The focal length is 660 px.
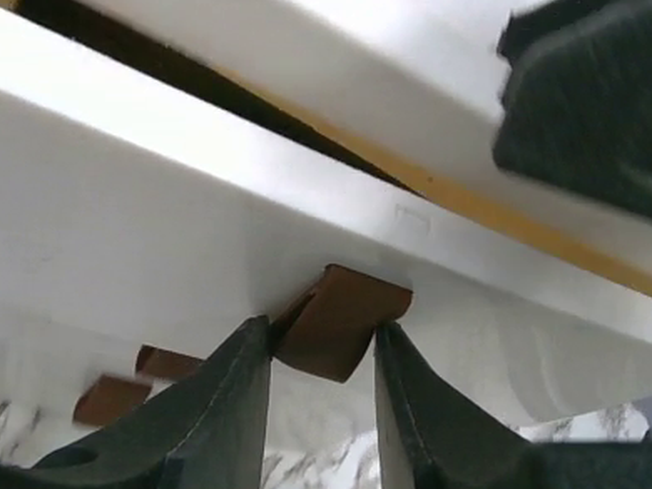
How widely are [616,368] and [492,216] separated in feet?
0.203

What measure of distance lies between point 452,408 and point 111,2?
0.075 meters

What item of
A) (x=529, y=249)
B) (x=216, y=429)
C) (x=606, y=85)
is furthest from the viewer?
(x=529, y=249)

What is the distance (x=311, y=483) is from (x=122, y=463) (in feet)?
0.957

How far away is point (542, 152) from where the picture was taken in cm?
6.5

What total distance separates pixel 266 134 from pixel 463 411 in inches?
2.06

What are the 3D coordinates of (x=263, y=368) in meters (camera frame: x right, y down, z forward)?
(-0.013, 0.026, 0.139)

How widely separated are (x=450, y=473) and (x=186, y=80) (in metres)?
0.073

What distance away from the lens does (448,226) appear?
0.400 ft

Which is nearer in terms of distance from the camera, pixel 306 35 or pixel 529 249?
pixel 306 35

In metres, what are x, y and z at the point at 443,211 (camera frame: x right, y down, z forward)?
(0.022, -0.006, 0.122)

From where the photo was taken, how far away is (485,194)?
0.429 ft

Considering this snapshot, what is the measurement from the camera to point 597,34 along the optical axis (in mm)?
60

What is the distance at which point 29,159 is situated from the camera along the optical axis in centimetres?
10.0

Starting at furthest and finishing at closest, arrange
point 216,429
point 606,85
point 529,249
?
point 529,249
point 216,429
point 606,85

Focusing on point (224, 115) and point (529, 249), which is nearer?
point (224, 115)

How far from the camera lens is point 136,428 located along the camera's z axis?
0.285ft

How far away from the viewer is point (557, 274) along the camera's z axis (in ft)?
0.443

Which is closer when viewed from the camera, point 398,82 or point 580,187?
point 580,187

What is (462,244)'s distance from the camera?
123 millimetres

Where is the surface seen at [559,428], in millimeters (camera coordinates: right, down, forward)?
(173, 136, 477)

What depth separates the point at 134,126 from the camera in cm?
9.5

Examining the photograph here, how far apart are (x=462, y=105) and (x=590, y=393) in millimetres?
113
